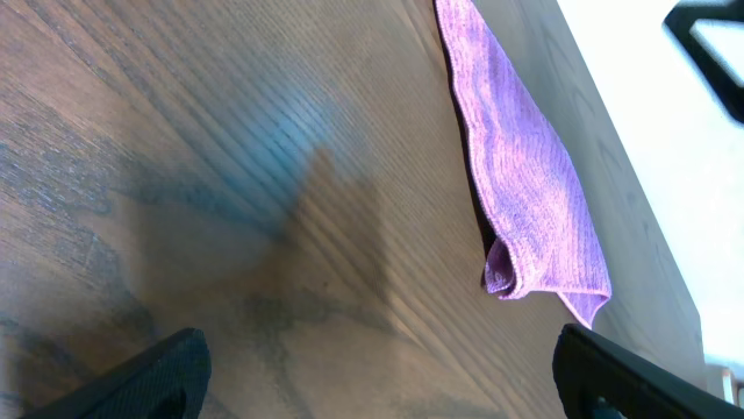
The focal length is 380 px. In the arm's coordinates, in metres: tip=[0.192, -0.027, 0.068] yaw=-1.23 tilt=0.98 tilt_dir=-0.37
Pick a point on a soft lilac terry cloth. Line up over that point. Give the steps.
Soft lilac terry cloth: at (546, 257)
Going straight down, the gripper lands at: (231, 324)
Gap right in the picture ≈ 0.254 m
Gap up in the picture ≈ 0.044 m
Picture right, in the arm's axes = (cos(yaw), sin(yaw)) = (cos(-1.23), sin(-1.23)) = (0.334, -0.942)
Picture up, in the arm's axes = (-sin(yaw), cos(yaw)) = (0.942, 0.334)
Move = gap right × picture right + gap up × picture up = 0.254 × (0.334, -0.942) + 0.044 × (0.942, 0.334) = (0.126, -0.225) m
Target = tip + move = (0.192, -0.027) + (0.126, -0.225) = (0.318, -0.252) m
Distance to move = √(0.126² + (-0.225)²) = 0.258 m
Lined up to begin with (within 0.02 m)? 0.258 ≥ 0.02, so no
